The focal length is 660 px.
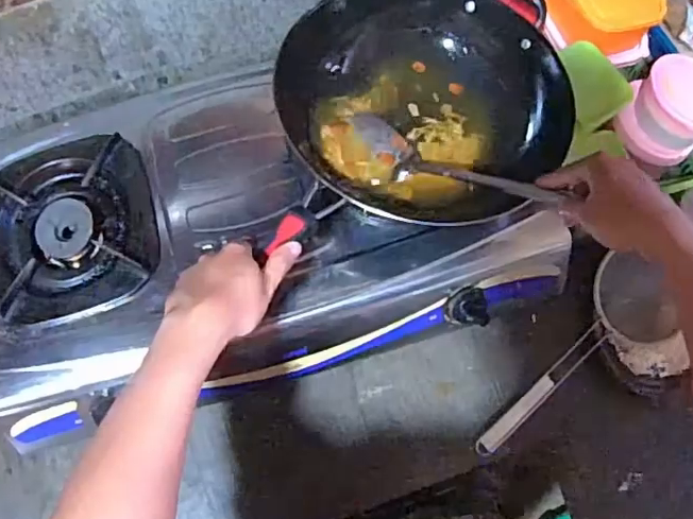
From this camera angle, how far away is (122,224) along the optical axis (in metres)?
0.717

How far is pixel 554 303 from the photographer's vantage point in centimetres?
79.2

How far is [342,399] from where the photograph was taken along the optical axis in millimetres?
782

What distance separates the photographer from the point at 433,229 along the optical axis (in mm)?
739

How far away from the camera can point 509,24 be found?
71.3 cm

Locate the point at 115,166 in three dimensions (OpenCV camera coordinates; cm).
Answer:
(-27.5, -11.2, 74.1)

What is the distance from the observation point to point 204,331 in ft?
1.519

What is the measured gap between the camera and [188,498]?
732 millimetres

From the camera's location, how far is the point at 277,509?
745 mm

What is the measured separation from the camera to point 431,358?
790mm
